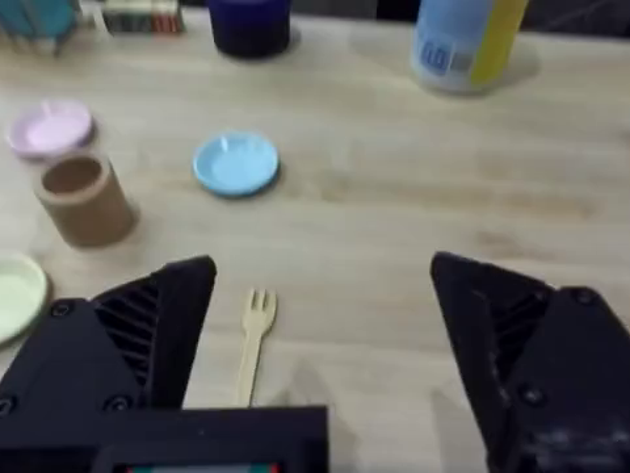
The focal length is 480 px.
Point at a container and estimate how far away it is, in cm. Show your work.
Position in the image: (466, 28)
Edge pixels: (414, 45), (512, 45)
Span in the image = 512 - 414 = 98 px
Actual span ≈ 10.1 cm
Depth = focal length * actual span / span in the image = 480 * 10.1 / 98 = 49.5 cm
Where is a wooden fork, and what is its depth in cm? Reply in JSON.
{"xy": [259, 313], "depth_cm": 36.3}
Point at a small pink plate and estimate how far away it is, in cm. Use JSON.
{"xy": [53, 130], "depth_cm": 47.8}
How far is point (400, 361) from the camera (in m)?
0.347
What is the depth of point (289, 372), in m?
0.340
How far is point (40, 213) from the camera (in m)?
0.422
